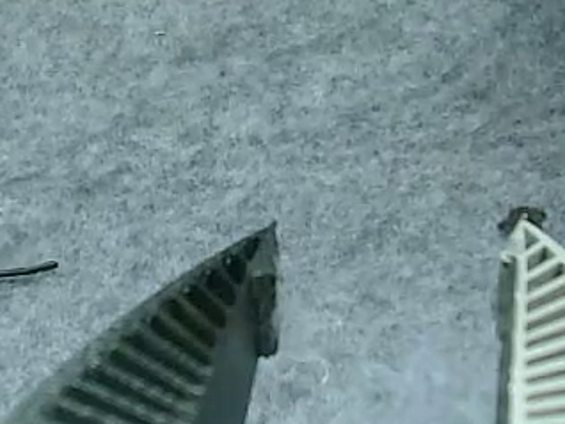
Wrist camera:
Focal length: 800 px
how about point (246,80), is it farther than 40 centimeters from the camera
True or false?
False

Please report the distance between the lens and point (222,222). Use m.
It's 0.212 meters away.

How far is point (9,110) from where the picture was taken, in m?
0.231 meters or so.

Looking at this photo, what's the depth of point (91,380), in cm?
9.7 centimeters.

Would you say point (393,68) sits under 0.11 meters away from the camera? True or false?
False

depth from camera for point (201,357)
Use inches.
That's 4.1 inches.

